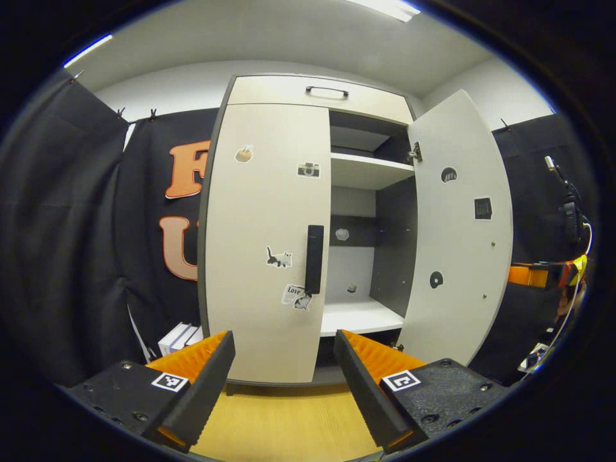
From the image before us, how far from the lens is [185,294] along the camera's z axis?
2.747 ft

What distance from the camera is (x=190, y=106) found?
33.94 inches

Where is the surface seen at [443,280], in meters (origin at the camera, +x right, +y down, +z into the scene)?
(0.304, 0.121, 0.374)

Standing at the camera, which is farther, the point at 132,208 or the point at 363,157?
the point at 132,208

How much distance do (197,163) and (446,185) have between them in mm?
997

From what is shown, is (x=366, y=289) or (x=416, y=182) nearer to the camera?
(x=416, y=182)

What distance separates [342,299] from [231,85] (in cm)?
87.2

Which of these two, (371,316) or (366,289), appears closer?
(371,316)

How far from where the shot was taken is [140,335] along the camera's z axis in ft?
2.35

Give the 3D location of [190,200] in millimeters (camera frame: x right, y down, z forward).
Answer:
(-542, -166, 837)

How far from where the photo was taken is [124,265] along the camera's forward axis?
2.319 feet

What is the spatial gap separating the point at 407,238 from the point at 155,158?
47.05 inches

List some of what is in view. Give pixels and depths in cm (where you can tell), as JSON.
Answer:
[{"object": "black handle", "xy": [314, 258], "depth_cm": 38.2}, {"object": "wooden tabletop", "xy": [281, 430]}, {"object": "beige shoe cabinet", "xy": [268, 90], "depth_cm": 41.2}]

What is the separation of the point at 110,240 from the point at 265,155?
3.036ft

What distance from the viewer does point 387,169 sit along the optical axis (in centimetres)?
48.5

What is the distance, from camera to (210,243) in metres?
0.39

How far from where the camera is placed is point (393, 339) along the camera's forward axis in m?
0.50

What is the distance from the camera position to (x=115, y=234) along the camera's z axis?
0.69 meters
